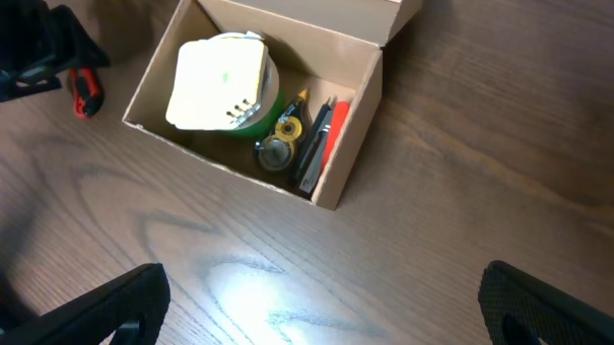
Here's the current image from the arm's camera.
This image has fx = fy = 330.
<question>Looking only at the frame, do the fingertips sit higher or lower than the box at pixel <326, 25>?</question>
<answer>lower</answer>
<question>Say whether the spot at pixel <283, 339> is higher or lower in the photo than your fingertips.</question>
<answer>lower</answer>
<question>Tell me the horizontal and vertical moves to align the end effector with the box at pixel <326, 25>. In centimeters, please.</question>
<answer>0.2 to the right; 6.5 up</answer>
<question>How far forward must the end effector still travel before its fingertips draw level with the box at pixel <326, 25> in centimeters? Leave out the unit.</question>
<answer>22.0</answer>
